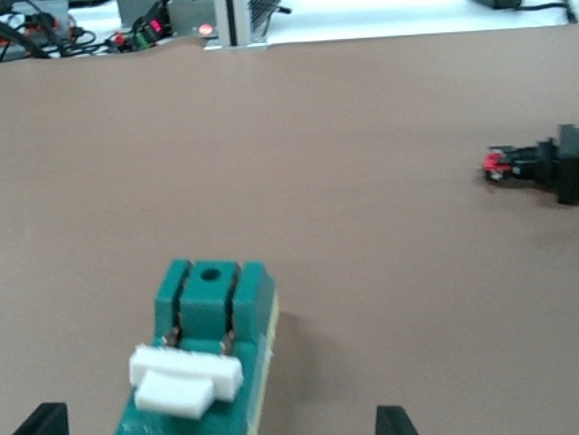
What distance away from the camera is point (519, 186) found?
355 millimetres

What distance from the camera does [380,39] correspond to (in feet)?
2.23

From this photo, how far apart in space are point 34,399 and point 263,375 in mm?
104

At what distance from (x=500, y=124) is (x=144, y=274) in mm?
312

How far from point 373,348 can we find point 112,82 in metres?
0.49

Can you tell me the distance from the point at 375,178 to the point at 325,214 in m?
0.06

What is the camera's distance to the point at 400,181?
0.37m

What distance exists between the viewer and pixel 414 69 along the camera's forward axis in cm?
57.0

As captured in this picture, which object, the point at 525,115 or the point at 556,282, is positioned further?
the point at 525,115

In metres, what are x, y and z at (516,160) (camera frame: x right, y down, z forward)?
(0.147, -0.036, 0.350)

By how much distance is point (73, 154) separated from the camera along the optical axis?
44.1 cm

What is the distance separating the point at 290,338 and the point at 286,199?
129 millimetres

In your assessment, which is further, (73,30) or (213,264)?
(73,30)

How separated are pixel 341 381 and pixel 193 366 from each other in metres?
0.08

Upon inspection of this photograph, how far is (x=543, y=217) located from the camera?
323mm

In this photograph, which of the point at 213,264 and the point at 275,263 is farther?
the point at 275,263

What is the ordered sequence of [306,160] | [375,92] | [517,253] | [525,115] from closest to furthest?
1. [517,253]
2. [306,160]
3. [525,115]
4. [375,92]

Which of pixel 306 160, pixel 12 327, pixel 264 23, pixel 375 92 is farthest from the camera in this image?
pixel 264 23

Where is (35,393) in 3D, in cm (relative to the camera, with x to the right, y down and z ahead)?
(-11.4, 8.0, 22.4)

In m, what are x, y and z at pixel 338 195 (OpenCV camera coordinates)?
(0.033, -0.014, 0.357)

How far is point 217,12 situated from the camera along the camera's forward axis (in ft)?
2.17

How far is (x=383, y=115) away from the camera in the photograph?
47.1 cm

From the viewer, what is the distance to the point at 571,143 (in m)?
0.33
